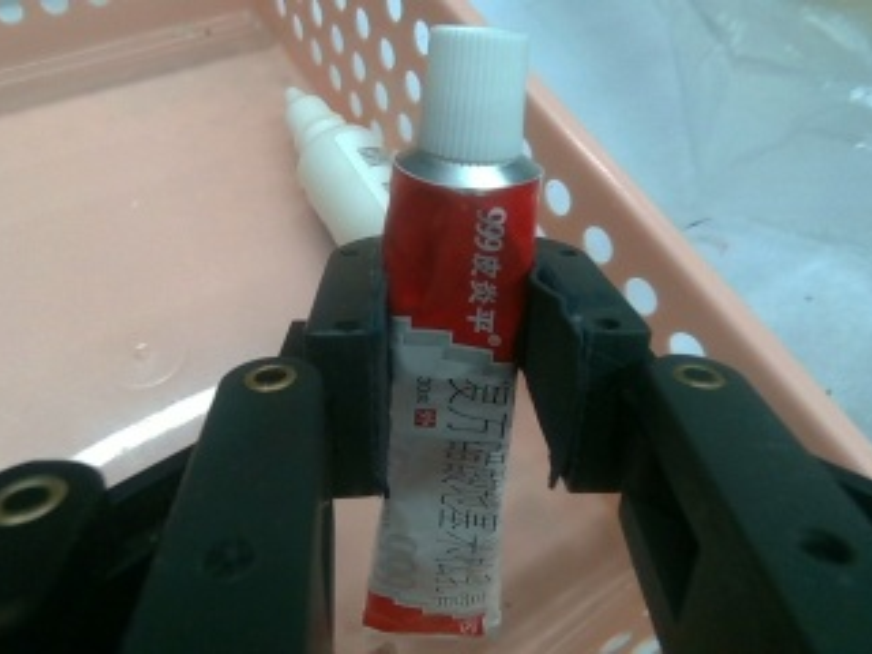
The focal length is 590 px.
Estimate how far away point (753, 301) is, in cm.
21.7
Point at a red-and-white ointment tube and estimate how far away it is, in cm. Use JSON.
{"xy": [464, 181], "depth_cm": 7.8}
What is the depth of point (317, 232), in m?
0.204
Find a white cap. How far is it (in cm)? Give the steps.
Pixel: (475, 69)
Edge pixels: (427, 92), (525, 98)
Size in the image = sqrt((525 - 427)^2 + (98 - 92)^2) = 98 px
Actual size: about 1.3 cm
Depth = focal length * actual size / size in the image = 590 * 1.3 / 98 = 7.8 cm
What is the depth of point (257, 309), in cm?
18.9
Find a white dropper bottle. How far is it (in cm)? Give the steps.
Pixel: (344, 162)
Edge pixels: (298, 179), (376, 140)
Size in the image = sqrt((376 - 298)^2 + (179 - 140)^2) = 87 px
Actual size: about 2.8 cm
Depth = focal length * actual size / size in the image = 590 * 2.8 / 87 = 19.0 cm
